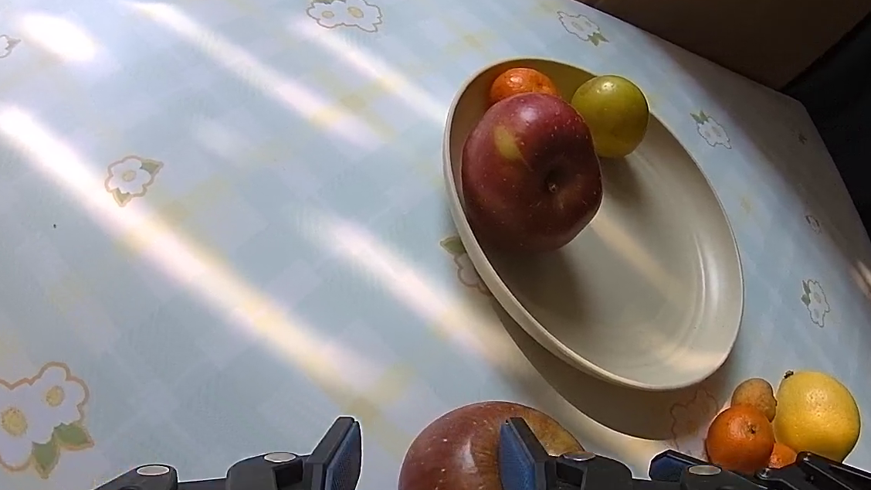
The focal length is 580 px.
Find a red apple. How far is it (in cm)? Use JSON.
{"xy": [530, 157], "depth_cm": 21.6}
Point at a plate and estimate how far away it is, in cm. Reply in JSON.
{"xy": [641, 300], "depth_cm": 28.9}
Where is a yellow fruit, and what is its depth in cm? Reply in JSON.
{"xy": [817, 412], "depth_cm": 26.6}
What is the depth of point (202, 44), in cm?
24.6
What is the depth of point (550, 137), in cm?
21.8
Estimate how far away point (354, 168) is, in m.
0.252
